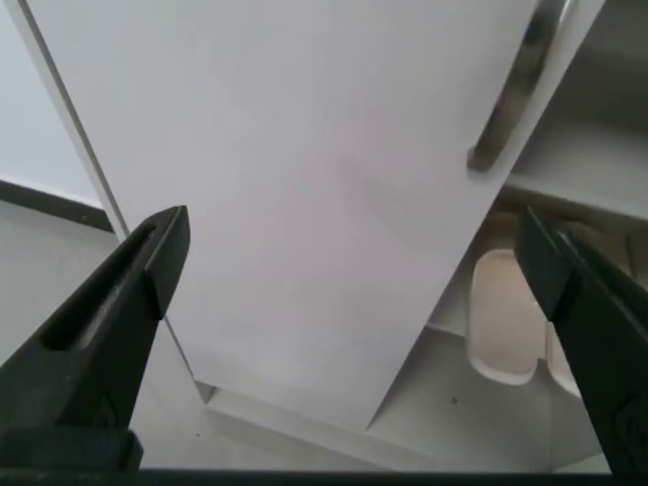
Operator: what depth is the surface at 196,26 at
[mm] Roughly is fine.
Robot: 217mm
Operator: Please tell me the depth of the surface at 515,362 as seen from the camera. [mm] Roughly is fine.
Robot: 459mm
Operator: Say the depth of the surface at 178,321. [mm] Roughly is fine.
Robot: 502mm
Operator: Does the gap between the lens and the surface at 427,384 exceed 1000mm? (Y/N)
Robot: N
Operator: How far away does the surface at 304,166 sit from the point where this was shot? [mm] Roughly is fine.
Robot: 268mm
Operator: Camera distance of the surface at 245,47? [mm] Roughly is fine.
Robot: 219mm
